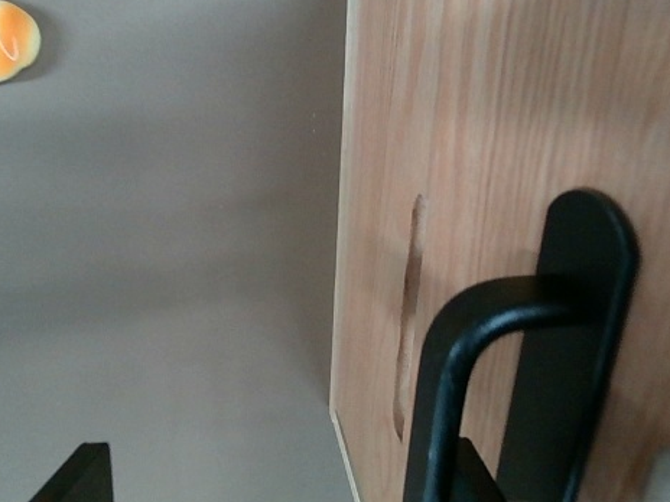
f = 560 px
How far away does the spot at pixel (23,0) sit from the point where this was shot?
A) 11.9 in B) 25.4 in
A
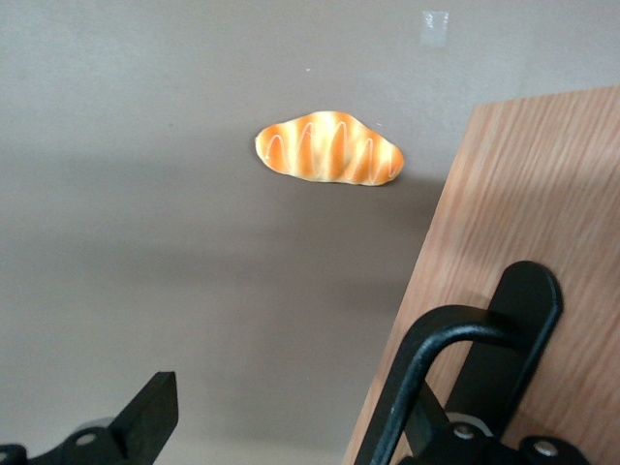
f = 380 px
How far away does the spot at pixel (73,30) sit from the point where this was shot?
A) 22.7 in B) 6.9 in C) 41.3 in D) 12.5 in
D
